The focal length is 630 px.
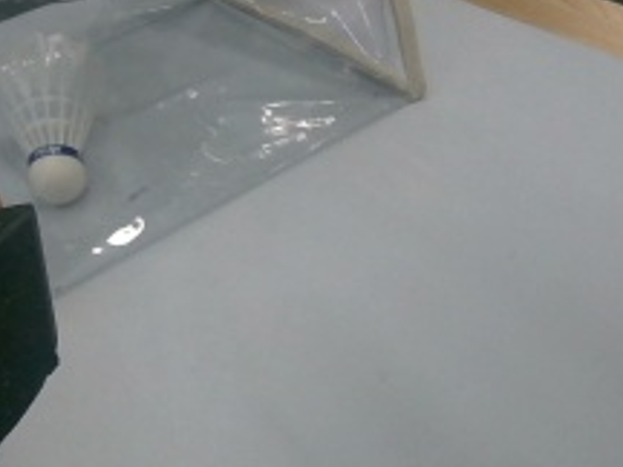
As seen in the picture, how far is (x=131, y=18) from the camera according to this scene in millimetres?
440

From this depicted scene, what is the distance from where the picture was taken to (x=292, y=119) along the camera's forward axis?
1.114 feet

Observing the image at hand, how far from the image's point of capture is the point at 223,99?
14.20 inches

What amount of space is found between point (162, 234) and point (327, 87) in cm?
13.5

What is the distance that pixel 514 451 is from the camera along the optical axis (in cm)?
20.4

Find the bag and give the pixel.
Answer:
(284,21)

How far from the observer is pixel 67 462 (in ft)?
0.70

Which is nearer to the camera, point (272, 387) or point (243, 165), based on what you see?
point (272, 387)

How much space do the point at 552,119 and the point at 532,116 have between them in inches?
0.40

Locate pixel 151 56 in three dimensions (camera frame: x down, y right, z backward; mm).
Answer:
(-113, -102, -401)

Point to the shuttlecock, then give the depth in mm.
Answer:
(53,119), 312 mm

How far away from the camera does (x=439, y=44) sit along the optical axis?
0.38 m

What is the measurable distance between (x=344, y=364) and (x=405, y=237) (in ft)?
0.23

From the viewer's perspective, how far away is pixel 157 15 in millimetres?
438

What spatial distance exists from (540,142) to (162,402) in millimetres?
216

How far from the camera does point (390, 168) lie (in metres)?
0.31

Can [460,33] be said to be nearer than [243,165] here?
No

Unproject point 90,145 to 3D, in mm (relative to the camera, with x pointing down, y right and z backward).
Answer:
(-48, -120, -342)

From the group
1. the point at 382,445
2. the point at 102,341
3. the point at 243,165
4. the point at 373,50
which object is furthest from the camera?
the point at 373,50
